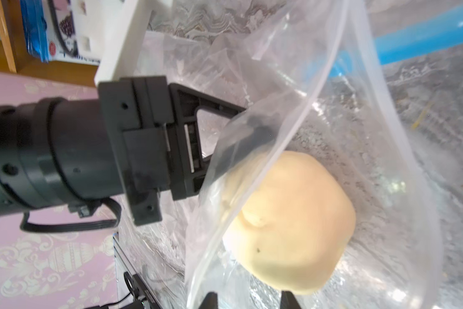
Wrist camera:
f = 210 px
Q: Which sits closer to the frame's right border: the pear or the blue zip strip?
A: the blue zip strip
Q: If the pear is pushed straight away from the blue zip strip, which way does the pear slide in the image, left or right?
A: left
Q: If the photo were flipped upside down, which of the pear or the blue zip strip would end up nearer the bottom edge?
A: the blue zip strip
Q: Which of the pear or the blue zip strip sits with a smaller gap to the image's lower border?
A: the pear
